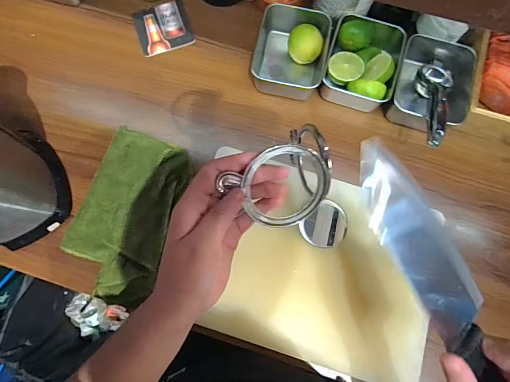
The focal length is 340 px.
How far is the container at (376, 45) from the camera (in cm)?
53.1
